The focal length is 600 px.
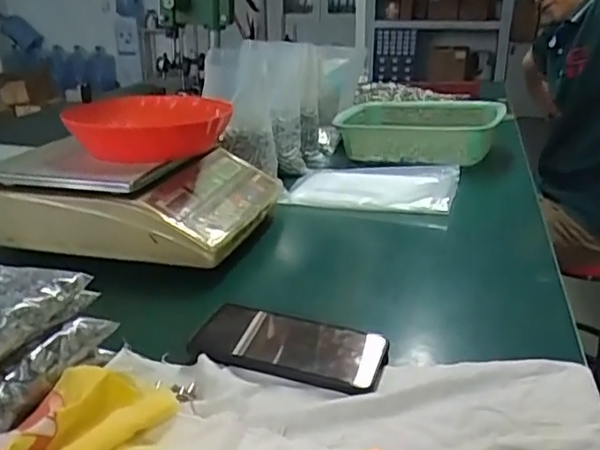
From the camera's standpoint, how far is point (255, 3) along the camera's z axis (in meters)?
1.697

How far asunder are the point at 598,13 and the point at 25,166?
104.1cm

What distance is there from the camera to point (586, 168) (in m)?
1.275

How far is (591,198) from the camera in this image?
1.368 m

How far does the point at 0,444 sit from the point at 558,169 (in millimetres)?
1223

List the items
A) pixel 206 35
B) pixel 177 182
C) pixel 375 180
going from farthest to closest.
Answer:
pixel 206 35 > pixel 375 180 > pixel 177 182

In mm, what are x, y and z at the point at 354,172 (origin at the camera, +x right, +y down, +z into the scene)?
(90, -87, 1000)

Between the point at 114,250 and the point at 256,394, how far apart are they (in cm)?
28.7

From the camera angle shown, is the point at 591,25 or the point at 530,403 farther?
the point at 591,25

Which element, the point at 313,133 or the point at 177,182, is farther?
the point at 313,133

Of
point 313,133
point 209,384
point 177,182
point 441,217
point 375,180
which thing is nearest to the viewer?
point 209,384

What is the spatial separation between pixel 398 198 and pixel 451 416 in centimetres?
46.0

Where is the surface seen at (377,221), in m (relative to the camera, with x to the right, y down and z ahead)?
(0.113, -0.006, 0.878)

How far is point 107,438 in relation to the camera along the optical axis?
39.6 centimetres

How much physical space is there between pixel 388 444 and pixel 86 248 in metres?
0.424

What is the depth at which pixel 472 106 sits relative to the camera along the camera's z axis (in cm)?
120.1

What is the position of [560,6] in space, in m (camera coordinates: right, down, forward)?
(0.562, -0.471, 1.295)

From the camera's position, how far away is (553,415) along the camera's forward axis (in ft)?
1.446

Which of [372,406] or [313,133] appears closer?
[372,406]

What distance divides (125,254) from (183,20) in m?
0.966

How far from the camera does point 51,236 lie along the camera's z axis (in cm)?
69.7

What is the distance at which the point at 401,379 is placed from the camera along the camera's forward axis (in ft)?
1.589

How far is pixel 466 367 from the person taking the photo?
0.491 meters
